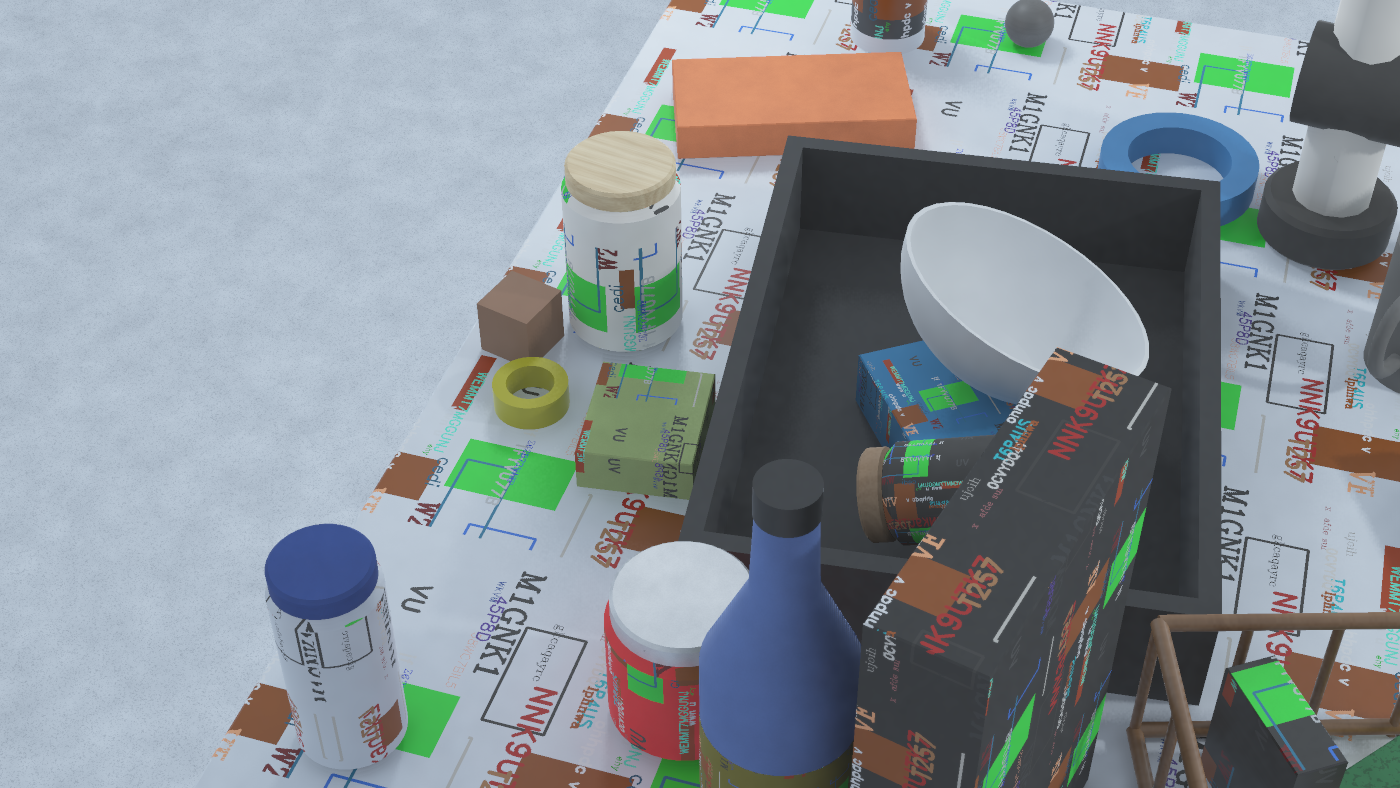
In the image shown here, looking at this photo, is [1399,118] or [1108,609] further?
[1399,118]

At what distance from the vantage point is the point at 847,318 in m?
1.36

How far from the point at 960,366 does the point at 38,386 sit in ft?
5.04

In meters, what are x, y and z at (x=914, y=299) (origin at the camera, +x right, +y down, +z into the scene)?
(0.129, -0.057, 1.185)

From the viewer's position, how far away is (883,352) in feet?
4.18

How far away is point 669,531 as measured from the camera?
1.22m

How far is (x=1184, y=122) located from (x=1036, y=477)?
2.398 ft

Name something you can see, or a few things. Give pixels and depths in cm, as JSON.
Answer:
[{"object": "ball", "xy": [1029, 23], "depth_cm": 158.6}, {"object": "bowl", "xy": [1010, 299], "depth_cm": 129.0}]

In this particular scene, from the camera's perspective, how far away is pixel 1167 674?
100.7 centimetres

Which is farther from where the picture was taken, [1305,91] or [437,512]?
[1305,91]

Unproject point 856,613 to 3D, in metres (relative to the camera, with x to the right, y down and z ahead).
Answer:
(0.089, 0.124, 1.120)

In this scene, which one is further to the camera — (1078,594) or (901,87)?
(901,87)

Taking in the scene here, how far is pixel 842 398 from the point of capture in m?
1.30

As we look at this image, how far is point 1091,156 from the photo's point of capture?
1503mm

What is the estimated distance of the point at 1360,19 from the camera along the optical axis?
1304 mm

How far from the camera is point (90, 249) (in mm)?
2578

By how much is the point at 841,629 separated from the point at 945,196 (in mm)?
575

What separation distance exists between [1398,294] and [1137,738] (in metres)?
0.38
